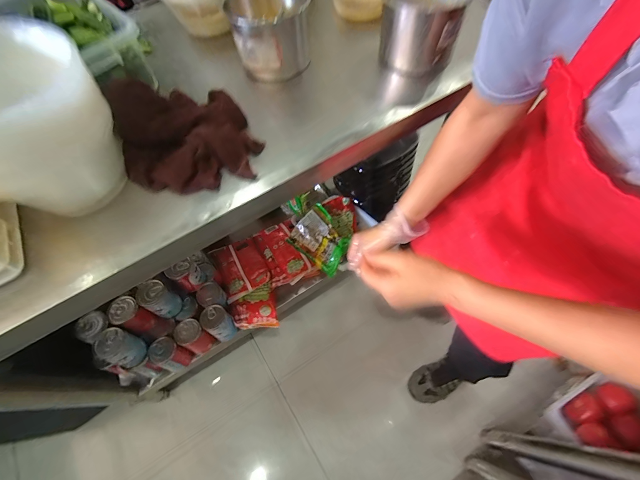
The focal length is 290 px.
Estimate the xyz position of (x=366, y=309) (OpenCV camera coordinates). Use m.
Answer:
(0.171, 0.256, 1.075)

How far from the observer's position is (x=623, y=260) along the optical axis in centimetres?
37.4

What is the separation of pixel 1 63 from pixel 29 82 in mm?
28

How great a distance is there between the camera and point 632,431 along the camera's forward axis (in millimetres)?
671

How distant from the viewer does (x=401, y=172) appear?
0.91 meters

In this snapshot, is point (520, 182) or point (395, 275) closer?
point (395, 275)

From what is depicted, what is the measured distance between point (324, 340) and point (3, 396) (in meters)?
0.79

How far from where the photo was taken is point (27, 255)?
1.114ft

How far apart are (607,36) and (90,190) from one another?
19.76 inches

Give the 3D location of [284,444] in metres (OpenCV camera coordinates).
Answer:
(-0.109, 0.633, 0.905)

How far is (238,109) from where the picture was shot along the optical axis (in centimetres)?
41.2

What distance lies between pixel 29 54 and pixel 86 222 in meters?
0.20

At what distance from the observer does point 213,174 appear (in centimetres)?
37.8

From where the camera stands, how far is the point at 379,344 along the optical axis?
1028 mm

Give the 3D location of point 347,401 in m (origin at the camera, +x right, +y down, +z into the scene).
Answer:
(0.091, 0.533, 0.968)

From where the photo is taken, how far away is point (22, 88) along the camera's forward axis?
1.205 feet

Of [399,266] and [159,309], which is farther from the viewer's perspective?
[159,309]

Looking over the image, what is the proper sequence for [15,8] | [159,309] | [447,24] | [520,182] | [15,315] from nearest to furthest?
[15,315] → [447,24] → [520,182] → [15,8] → [159,309]

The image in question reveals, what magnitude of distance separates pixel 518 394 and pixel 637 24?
103.0 cm

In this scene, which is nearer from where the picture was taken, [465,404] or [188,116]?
[188,116]

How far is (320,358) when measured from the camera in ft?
3.38

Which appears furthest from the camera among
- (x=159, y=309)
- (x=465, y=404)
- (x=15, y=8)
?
(x=465, y=404)

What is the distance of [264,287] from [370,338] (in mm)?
420
